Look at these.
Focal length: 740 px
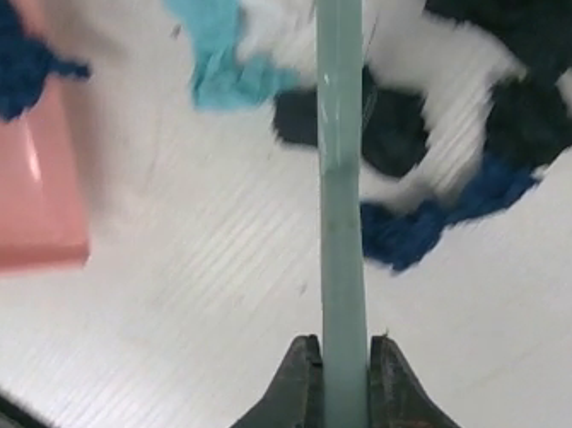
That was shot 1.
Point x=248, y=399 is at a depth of 16.4 inches.
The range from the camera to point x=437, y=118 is 13.8 inches.
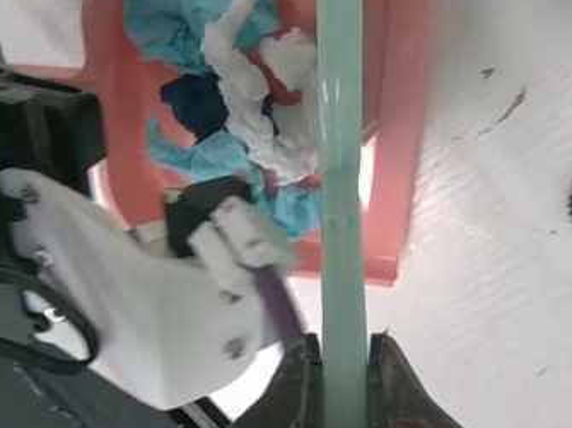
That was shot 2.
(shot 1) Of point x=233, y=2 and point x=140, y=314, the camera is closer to point x=233, y=2.
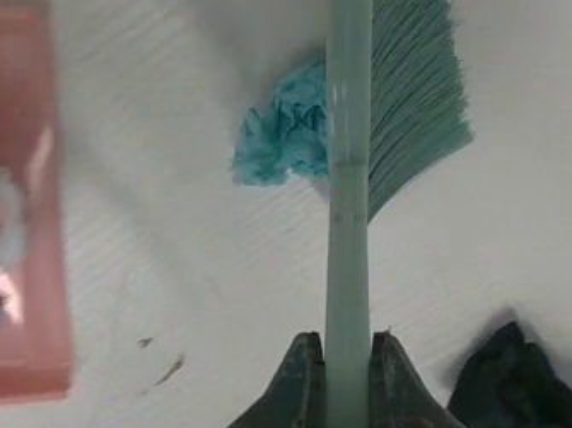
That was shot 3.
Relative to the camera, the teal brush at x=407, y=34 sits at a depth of 9.9 inches.
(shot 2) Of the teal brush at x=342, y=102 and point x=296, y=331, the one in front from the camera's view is the teal brush at x=342, y=102.
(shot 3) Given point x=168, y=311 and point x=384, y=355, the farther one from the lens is point x=168, y=311.
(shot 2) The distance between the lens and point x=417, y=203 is 12.6 inches.
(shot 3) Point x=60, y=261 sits 11.0 inches from the camera.
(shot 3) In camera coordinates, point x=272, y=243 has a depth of 11.0 inches.
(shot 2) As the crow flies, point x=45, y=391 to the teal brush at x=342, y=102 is 15.9 inches.
